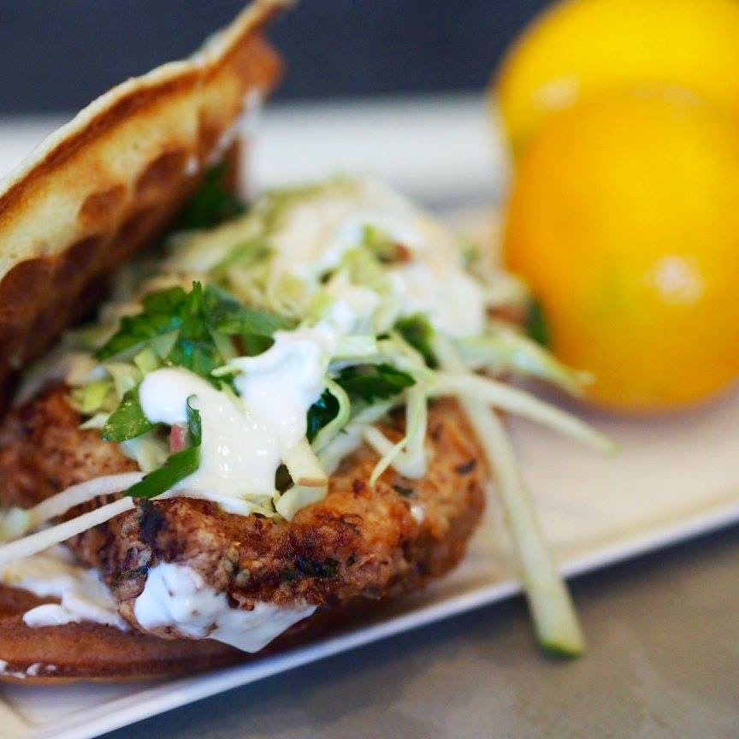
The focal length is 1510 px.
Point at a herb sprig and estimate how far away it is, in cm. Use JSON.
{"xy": [190, 328], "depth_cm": 29.4}
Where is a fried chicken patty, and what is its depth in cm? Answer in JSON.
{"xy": [263, 546], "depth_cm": 26.6}
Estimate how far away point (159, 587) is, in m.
0.26
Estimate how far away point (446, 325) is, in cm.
32.6
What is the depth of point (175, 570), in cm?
26.0
